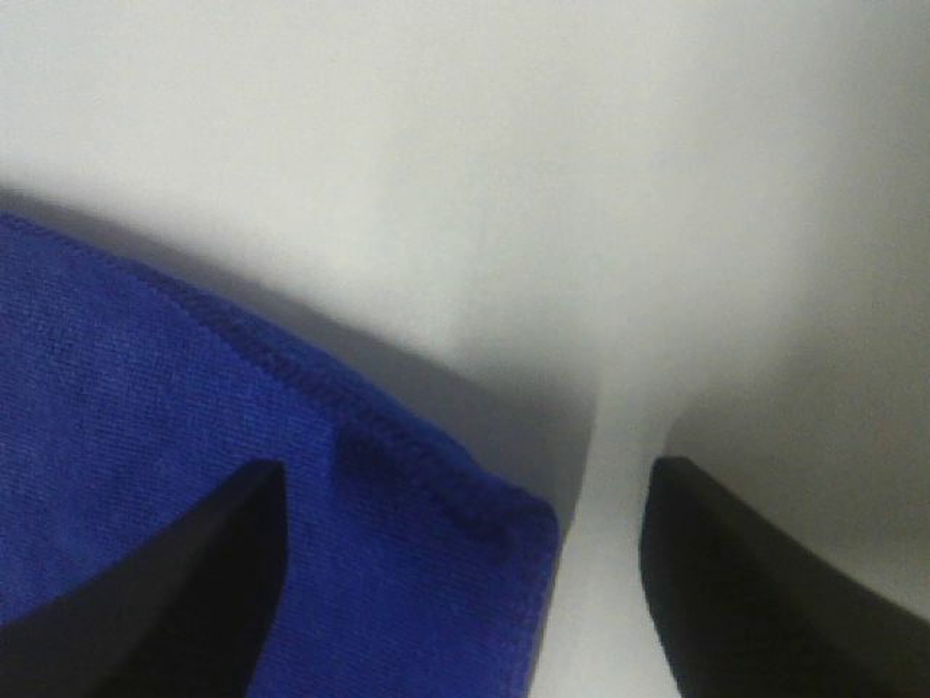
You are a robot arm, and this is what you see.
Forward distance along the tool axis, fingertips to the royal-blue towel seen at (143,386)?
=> 3.4 cm
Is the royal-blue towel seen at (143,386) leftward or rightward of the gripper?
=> Left
